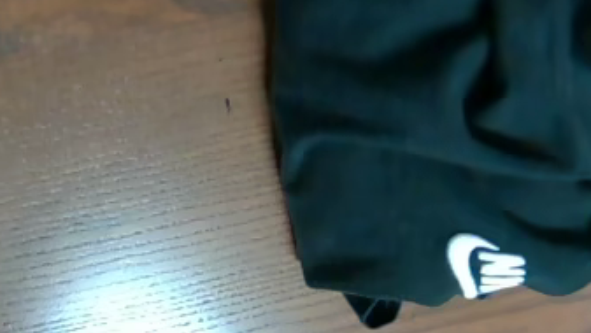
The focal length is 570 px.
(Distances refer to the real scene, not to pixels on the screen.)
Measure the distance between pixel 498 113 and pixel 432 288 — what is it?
0.067 metres

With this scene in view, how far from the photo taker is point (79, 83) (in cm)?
21.4

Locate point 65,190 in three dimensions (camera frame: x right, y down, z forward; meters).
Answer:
(-0.092, 0.009, 0.218)

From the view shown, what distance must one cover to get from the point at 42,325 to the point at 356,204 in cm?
13.8

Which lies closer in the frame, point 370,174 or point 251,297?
point 370,174

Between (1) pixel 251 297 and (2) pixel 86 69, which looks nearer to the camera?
(2) pixel 86 69

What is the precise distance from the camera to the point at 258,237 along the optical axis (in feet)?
0.828

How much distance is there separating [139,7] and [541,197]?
0.167 meters

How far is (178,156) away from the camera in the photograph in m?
0.233

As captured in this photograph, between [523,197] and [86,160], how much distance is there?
166 millimetres

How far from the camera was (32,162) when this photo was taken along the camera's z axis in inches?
8.33

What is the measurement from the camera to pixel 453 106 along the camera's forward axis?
0.682 ft

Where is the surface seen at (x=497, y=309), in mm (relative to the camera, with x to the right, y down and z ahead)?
(100, 73, 307)

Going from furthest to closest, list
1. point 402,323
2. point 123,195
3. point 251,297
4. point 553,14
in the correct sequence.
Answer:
point 402,323 > point 251,297 > point 123,195 > point 553,14

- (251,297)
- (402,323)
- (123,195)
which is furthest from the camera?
(402,323)

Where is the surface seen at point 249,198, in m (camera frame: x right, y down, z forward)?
(-0.020, 0.014, 0.248)

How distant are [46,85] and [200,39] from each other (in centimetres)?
6.4

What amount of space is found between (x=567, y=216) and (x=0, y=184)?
0.709ft

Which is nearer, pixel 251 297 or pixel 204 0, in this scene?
pixel 204 0

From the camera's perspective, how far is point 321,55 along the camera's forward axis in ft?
0.711

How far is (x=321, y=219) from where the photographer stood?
0.229m

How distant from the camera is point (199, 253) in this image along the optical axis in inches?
9.57

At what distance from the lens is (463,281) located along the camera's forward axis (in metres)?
0.220
